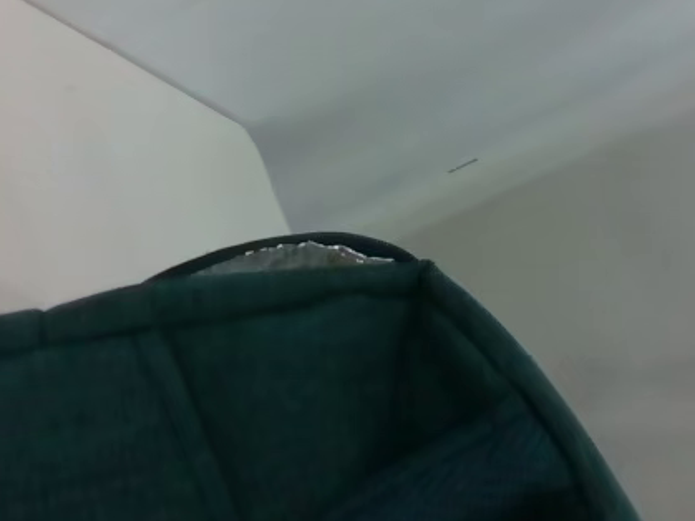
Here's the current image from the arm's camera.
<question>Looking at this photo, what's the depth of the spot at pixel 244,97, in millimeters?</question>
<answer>It's about 771 millimeters away.</answer>
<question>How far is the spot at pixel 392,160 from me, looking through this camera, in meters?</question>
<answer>The camera is 1.08 meters from the spot at pixel 392,160.</answer>
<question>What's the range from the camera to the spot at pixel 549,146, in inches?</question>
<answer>Its depth is about 51 inches.</answer>
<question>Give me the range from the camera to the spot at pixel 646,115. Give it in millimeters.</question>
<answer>Approximately 1311 millimeters.</answer>
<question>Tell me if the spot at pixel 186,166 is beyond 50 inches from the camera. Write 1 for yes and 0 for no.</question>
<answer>0</answer>
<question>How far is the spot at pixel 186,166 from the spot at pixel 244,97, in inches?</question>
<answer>About 5 inches apart.</answer>
